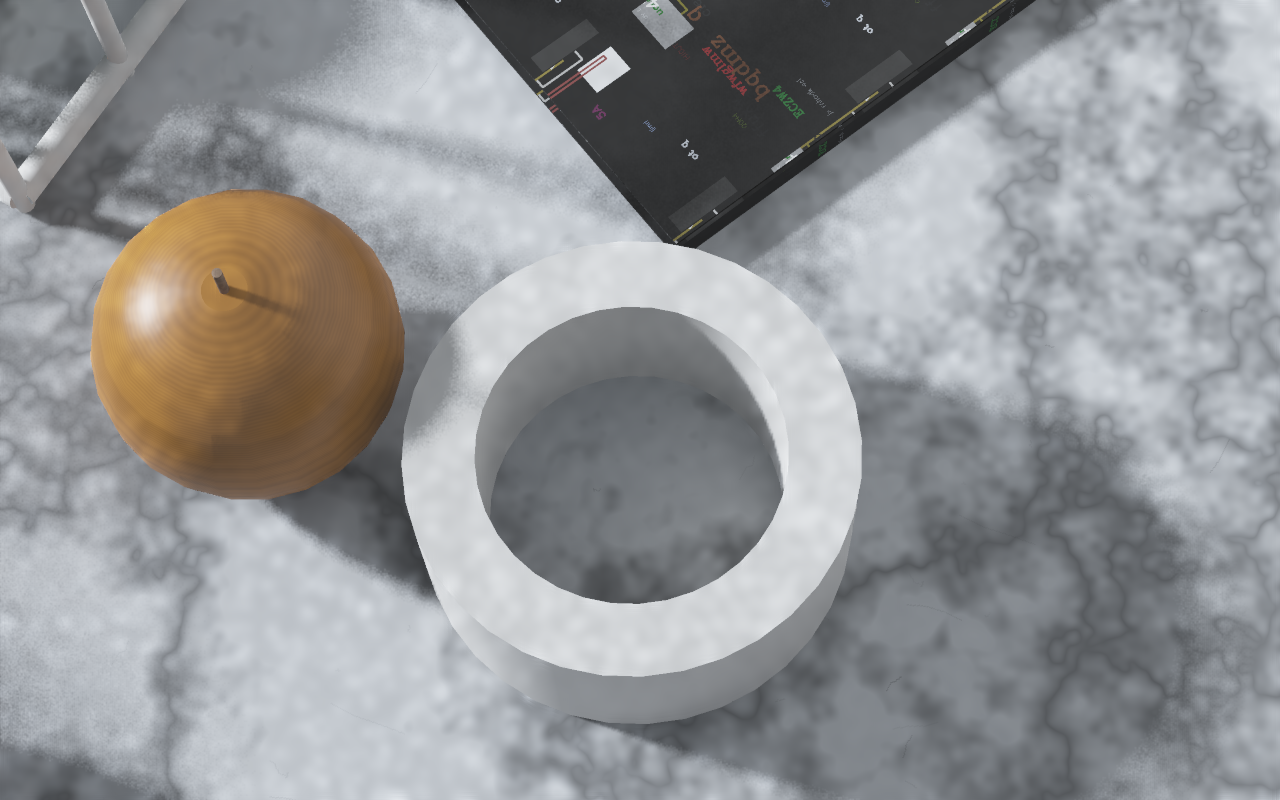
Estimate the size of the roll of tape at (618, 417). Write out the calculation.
Physical size ≈ 11.9 cm
Opposite edges: (563, 252), (715, 708)
Apparent size = sqrt((715 - 563)^2 + (708 - 252)^2) = 481 px
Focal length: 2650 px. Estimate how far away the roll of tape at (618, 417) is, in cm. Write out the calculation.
Distance = focal length * physical size / apparent size = 2650 * 11.9 / 481 = 65.6 cm
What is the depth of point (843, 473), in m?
0.64
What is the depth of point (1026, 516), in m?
0.68
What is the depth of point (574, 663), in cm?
62.2
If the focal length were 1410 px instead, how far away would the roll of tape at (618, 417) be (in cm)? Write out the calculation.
Distance = focal length * physical size / apparent size = 1410 * 11.9 / 481 = 34.9 cm
